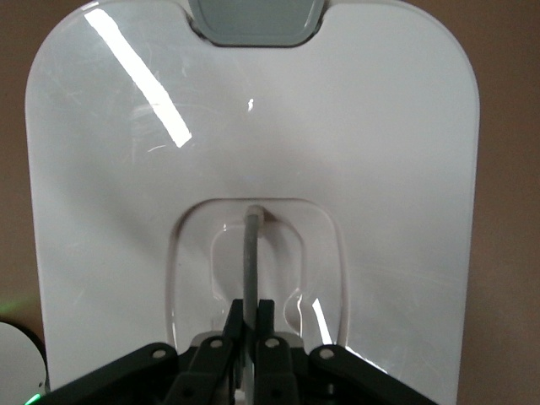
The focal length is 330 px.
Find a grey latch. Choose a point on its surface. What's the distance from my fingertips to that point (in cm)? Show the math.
Where the fingertips would meet: at (252, 329), depth ≈ 16.4 cm
Grey latch: at (233, 23), depth ≈ 15.0 cm
Forward = object depth - fingertip depth = 15.0 - 16.4 = -1.4 cm
Right of the fingertips ≈ -0.8 cm
Down from the fingertips ≈ -14.7 cm
Total distance = √(forward² + right² + down²) = √((-1.4)² + (-0.8)² + (-14.7)²) = 14.8 cm
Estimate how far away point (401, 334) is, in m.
0.177
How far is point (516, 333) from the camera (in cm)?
36.3
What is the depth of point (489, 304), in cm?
36.1
